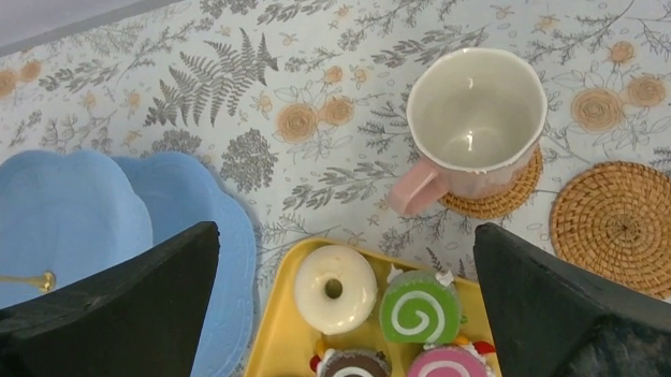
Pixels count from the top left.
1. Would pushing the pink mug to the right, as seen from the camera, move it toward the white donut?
no
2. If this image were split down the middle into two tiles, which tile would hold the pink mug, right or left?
right
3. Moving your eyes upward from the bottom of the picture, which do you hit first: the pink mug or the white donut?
the white donut
